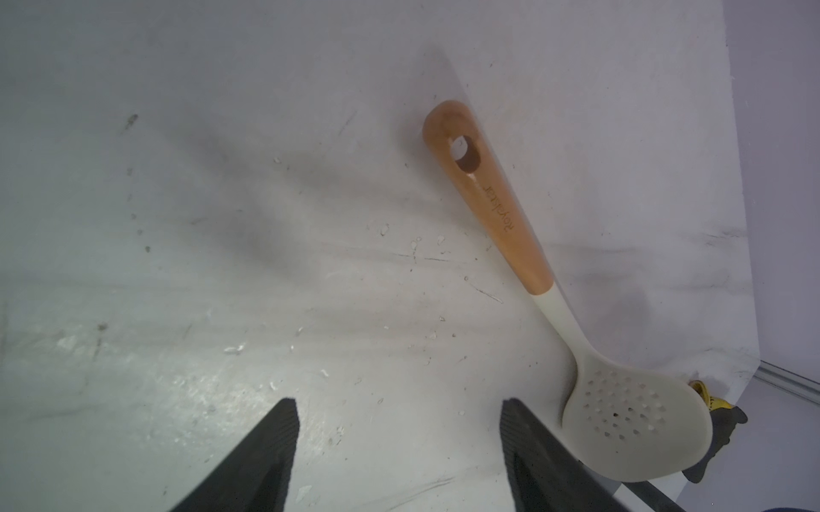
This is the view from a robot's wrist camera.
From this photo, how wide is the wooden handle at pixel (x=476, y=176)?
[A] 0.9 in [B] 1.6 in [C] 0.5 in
[A]
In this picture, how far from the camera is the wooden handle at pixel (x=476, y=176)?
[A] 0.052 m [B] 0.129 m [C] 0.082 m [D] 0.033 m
[B]
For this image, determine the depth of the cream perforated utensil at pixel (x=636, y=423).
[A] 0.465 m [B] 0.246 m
[B]
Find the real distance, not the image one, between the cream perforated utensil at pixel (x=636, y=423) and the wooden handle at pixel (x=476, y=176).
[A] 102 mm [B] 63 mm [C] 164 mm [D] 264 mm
[D]
